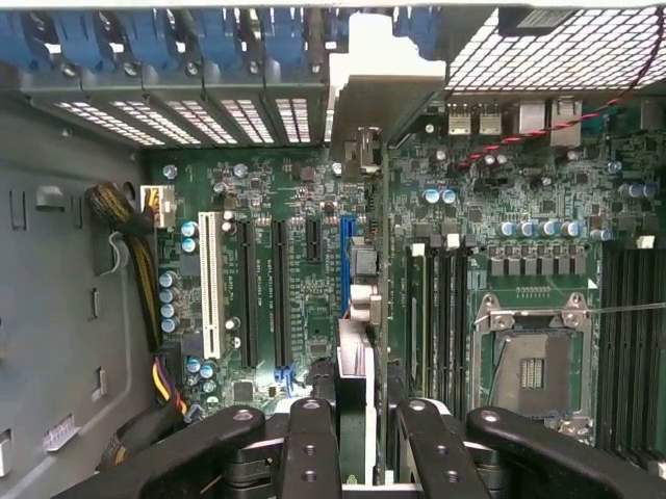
range to the point at column 132, row 279:
0.229m.
depth to the gpu at pixel column 359, row 400:
0.121m.
the processor socket at pixel column 531, row 360 distance from viewpoint:
0.257m.
closer: the point at column 172, row 482 or the point at column 94, row 367:
The point at column 172, row 482.
the point at column 242, row 186 distance from the point at column 615, row 70:
0.195m.
3D distance between the processor socket at pixel column 531, row 360 and the gpu at pixel column 359, row 400:
0.181m.
viewer distance to the point at column 629, row 209:
0.253m.
the point at column 236, row 416 → the point at column 172, row 482 length:
0.022m.
